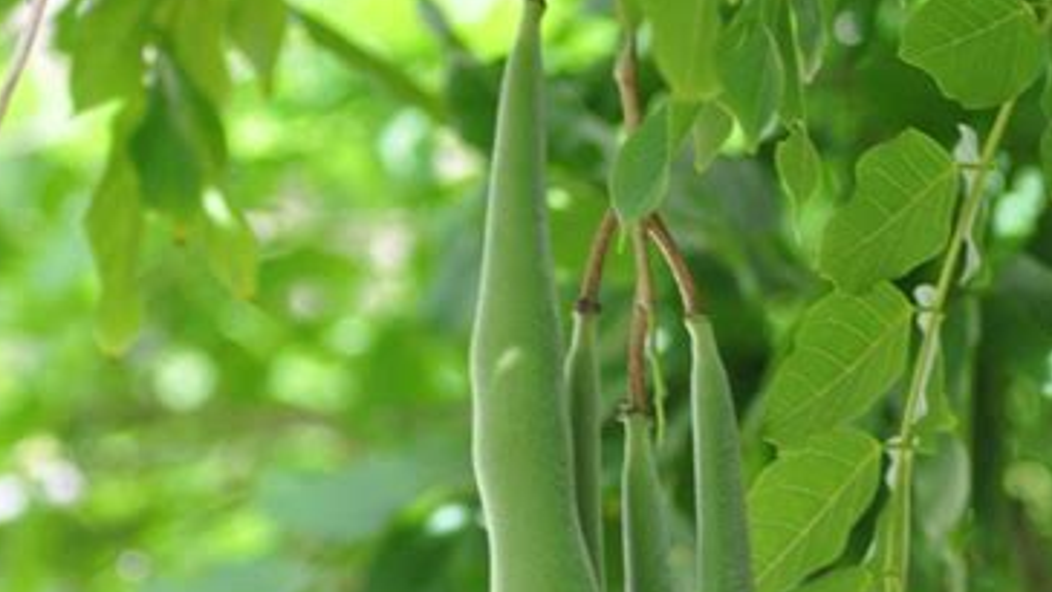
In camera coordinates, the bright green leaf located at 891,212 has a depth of 22.0 inches.
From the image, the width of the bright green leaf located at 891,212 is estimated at 0.6 inches.
